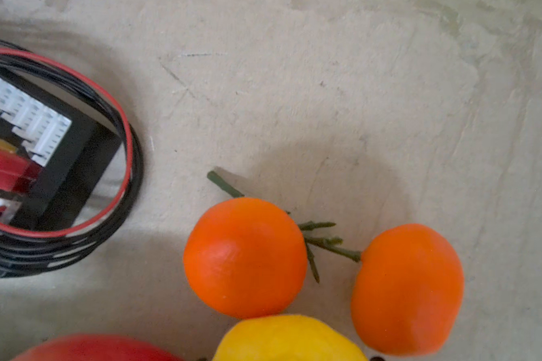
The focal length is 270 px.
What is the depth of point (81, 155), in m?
0.109
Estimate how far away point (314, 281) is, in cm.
12.0
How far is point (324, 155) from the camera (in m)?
0.126
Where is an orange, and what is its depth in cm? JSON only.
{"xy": [245, 250], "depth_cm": 8.5}
